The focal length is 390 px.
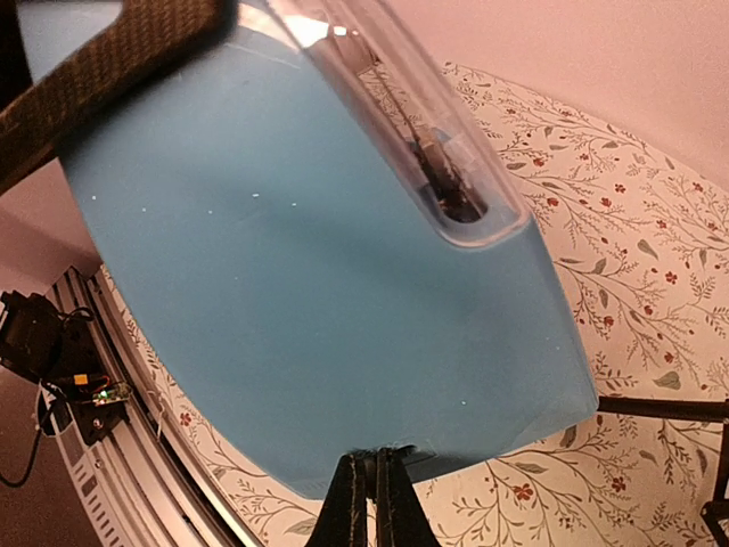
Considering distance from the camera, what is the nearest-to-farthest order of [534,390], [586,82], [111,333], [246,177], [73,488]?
1. [246,177]
2. [534,390]
3. [73,488]
4. [111,333]
5. [586,82]

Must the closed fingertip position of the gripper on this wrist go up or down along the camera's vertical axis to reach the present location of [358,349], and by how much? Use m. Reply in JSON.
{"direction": "up", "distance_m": 0.037}

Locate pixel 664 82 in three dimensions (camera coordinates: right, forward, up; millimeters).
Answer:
(424, 392, 267)

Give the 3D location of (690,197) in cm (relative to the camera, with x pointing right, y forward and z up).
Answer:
(44.8, 39.9, 10.1)

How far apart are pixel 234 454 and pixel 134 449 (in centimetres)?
12.4

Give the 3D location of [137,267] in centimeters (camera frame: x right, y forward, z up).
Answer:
(-4.6, 6.9, 0.1)

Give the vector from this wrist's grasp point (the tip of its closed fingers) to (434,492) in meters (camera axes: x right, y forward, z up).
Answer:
(0.055, 0.187, -0.130)

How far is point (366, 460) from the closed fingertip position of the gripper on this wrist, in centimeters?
0.4

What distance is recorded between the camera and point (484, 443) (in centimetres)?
9.1

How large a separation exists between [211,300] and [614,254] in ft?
1.426

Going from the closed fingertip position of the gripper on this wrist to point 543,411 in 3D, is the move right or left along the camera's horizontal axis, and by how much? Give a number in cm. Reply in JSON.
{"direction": "right", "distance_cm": 4.3}

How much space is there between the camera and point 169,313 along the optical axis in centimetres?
7.4

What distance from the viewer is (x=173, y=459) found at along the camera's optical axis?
331 mm

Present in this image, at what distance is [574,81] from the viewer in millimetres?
510

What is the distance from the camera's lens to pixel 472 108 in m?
0.561

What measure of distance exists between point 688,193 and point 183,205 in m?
0.599

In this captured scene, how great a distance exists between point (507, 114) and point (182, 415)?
596 mm

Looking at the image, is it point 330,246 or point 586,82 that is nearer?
point 330,246

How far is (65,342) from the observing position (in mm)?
350

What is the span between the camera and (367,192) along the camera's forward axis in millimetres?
61

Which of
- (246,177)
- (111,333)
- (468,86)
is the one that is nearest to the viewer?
(246,177)

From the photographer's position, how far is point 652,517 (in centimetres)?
22.3

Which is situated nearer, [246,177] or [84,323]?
[246,177]

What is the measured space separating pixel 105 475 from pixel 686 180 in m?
0.832

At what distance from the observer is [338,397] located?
0.269 ft

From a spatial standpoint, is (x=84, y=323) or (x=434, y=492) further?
(x=84, y=323)

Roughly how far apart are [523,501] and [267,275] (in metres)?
0.308
